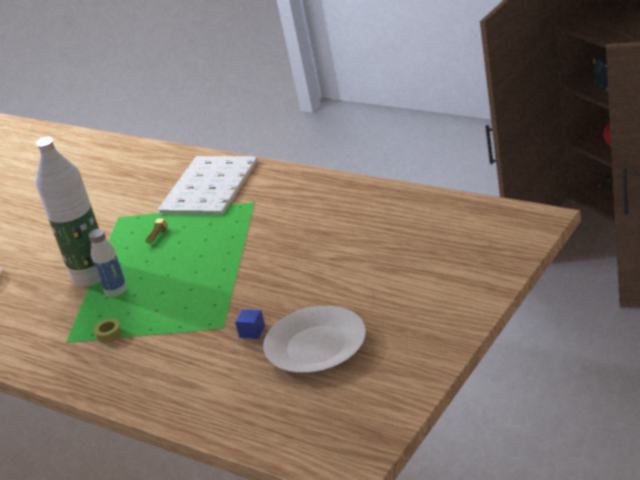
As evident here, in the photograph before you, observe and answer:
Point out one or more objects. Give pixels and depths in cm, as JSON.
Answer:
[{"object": "bottle", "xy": [67, 212], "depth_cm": 223.7}]

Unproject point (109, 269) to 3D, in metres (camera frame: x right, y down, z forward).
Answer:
(-0.408, 0.057, 2.250)

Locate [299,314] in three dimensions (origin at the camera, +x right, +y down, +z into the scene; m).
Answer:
(-0.037, 0.135, 2.097)

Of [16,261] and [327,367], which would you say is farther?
[16,261]

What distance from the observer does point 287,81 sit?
4.452m

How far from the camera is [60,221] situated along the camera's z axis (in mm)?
2248

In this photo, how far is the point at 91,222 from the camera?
2281 mm

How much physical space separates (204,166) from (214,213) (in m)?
0.199

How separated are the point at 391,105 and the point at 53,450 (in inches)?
71.40

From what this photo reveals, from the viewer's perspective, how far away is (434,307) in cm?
207.0

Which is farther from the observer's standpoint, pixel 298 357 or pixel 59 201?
pixel 59 201

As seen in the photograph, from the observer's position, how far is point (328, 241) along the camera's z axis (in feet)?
7.574

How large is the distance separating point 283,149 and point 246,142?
0.166 metres

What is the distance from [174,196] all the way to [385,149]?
145.2 cm

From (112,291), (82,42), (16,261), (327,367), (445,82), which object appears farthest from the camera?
(82,42)

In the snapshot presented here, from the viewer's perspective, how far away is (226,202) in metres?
2.483

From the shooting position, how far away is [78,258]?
229.5 cm

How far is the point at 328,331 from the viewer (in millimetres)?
2062
